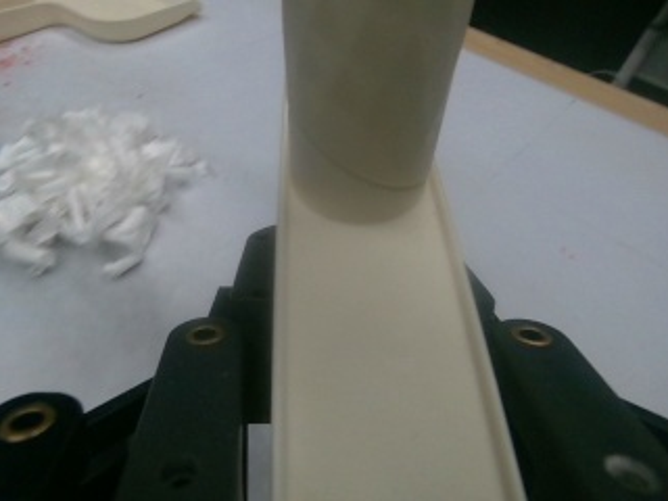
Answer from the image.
| further back: pixel 504,464 or pixel 99,138 | Pixel 99,138. |
| pixel 9,94 camera distance | 30.6 centimetres. |
| pixel 646,51-pixel 648,120 closer to camera | Pixel 648,120. |
| nearer of pixel 243,353 and pixel 623,207 | Pixel 243,353. |
| estimated 3D distance, pixel 646,51 to pixel 9,94 | 164.8 centimetres. |
| dist pixel 623,207 to pixel 99,138 | 34.2 centimetres. |
| est. distance pixel 243,353 to pixel 648,120 | 46.0 centimetres. |
